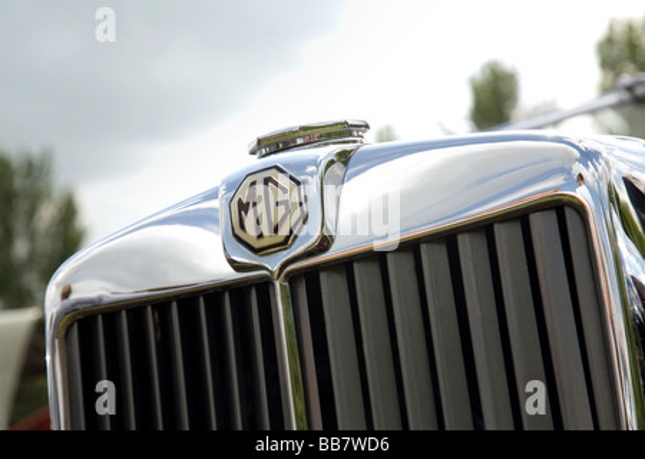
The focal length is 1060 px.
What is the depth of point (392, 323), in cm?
68.1
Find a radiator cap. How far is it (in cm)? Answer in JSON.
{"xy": [308, 136], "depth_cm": 74.6}
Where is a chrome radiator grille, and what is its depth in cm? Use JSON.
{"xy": [371, 340], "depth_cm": 68.0}
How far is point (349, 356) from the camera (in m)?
0.688
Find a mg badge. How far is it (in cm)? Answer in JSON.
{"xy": [268, 210], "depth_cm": 69.6}
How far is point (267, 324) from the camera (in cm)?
71.6
